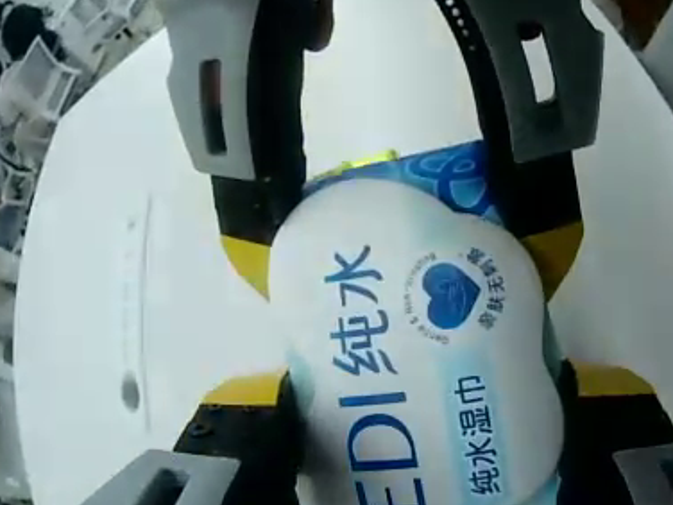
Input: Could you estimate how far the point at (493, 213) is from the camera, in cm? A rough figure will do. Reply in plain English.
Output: The distance from the camera to the point at (493, 213) is 9 cm.
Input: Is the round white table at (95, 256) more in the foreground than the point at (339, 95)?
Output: No
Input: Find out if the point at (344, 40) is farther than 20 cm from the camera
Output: Yes
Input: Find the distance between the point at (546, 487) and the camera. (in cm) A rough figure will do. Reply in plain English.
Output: The distance between the lens and the point at (546, 487) is 7 cm.
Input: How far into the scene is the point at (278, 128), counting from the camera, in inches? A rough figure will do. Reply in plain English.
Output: The depth of the point at (278, 128) is 4 in.
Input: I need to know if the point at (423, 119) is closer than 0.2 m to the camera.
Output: No
